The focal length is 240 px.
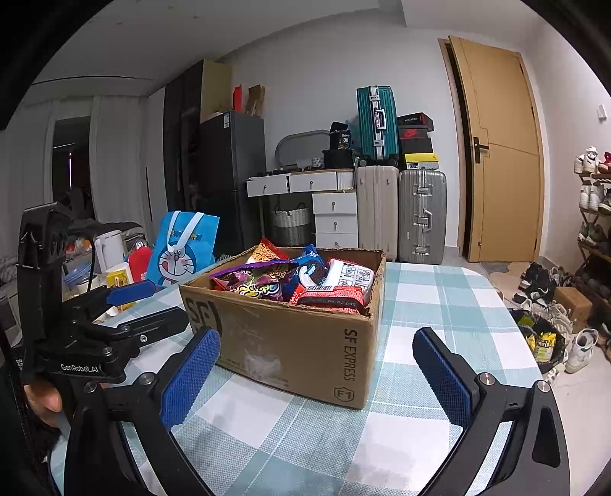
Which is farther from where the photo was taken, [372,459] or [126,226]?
[126,226]

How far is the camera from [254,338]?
22.0cm

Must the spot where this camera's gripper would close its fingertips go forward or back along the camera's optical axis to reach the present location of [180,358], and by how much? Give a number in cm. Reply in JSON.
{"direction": "back", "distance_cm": 5.4}

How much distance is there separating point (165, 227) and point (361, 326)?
83.1 cm

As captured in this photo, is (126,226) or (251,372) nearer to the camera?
(251,372)

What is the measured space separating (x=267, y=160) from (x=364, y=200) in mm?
1524

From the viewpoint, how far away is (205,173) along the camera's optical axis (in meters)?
2.635

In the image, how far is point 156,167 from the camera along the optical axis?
9.636 feet

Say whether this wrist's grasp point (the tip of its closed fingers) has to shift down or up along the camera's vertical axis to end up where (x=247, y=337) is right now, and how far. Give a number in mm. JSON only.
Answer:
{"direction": "down", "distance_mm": 38}

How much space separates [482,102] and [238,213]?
2874mm

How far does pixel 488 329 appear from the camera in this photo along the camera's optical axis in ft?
0.973

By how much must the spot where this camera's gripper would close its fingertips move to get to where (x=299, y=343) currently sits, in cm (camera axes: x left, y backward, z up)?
(1.7, -7.0, -3.4)

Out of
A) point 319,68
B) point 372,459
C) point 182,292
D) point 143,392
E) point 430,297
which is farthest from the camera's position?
point 319,68

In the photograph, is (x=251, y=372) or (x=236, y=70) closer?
(x=251, y=372)

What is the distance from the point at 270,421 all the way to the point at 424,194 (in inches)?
71.98

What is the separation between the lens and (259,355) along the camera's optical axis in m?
0.227

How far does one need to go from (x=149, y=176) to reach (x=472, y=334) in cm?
445.4

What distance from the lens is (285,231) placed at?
2.378 meters

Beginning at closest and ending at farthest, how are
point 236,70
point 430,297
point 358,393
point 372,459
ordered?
1. point 372,459
2. point 358,393
3. point 430,297
4. point 236,70

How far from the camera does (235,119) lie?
2205 millimetres

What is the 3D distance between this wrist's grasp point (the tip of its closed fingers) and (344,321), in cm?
4.9

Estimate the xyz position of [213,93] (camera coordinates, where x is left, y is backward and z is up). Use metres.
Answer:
(1.407, -2.339, 2.319)

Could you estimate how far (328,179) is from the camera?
2079 mm

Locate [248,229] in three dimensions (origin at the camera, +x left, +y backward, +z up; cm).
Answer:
(81.7, -270.1, 40.9)

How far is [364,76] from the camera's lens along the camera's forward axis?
1859 mm

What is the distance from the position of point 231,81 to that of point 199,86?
1.643 ft

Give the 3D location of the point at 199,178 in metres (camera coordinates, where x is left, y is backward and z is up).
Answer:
(1.566, -2.715, 1.139)
